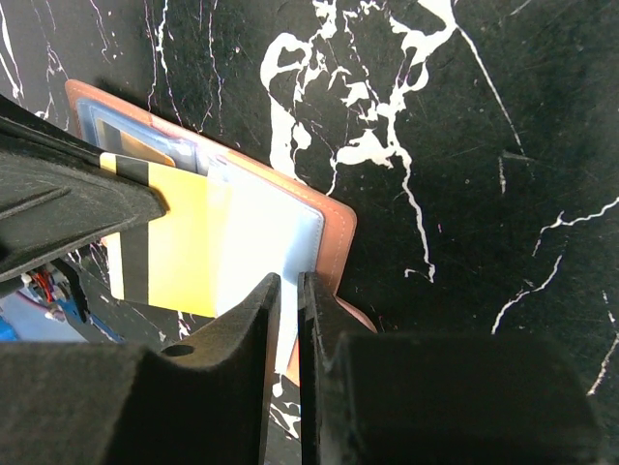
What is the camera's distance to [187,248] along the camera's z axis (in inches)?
6.92

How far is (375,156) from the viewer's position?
11.6 centimetres

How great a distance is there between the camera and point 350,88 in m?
0.11

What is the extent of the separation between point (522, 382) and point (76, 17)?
21.3 cm

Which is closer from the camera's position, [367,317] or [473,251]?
[473,251]

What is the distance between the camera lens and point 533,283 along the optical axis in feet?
0.35

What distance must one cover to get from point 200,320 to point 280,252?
108 mm

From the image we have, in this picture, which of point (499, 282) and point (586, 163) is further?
point (499, 282)

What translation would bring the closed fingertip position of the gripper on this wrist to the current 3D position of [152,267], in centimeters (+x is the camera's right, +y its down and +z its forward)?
(-6.8, -0.2, 3.3)

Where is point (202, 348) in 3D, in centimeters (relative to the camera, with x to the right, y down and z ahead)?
(-2.1, 2.2, 7.4)

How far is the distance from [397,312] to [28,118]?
0.16 meters

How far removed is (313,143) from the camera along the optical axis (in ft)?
0.41

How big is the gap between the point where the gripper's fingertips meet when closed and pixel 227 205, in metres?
0.04

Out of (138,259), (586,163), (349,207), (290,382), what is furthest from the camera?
(290,382)

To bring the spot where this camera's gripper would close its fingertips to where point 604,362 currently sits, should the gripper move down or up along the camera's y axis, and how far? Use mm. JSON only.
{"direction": "down", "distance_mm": 18}

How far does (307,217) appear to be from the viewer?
0.14 meters

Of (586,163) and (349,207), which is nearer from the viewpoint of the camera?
(586,163)

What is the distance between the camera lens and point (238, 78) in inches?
5.20

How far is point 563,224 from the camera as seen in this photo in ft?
0.31

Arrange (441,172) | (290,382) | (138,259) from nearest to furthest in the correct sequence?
(441,172), (138,259), (290,382)

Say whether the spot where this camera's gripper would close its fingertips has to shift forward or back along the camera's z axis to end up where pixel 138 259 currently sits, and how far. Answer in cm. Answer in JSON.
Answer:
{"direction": "forward", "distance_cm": 3.0}

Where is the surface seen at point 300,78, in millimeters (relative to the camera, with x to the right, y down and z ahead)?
(-3, -49, 118)

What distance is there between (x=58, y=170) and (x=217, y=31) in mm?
78

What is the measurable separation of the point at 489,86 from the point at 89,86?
17.4 centimetres

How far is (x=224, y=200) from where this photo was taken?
0.511ft

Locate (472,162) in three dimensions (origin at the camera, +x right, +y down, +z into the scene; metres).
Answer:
(0.043, -0.020, 0.101)

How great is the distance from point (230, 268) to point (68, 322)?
0.36 meters
